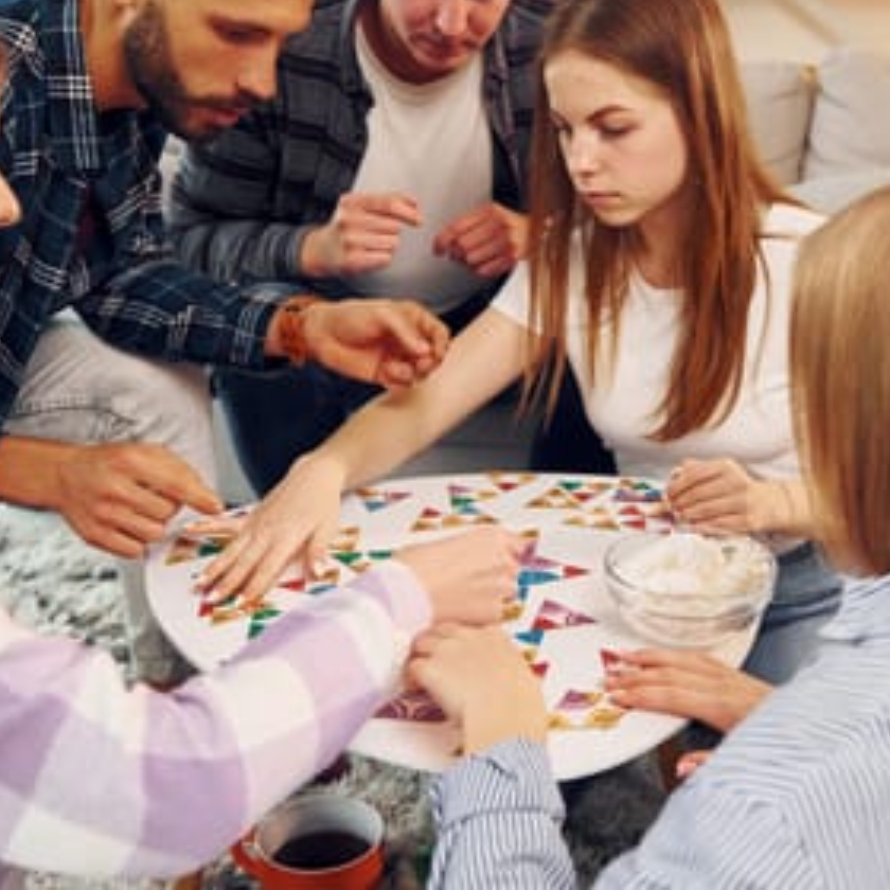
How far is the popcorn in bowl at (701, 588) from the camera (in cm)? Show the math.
Edge pixels: (605, 584), (775, 584)
Actual size ≈ 14.4 cm
Apparent size = 775 - 605 = 170 px
Focal length ≈ 1420 px
Distance = focal length * actual size / apparent size = 1420 * 14.4 / 170 = 120.3 cm
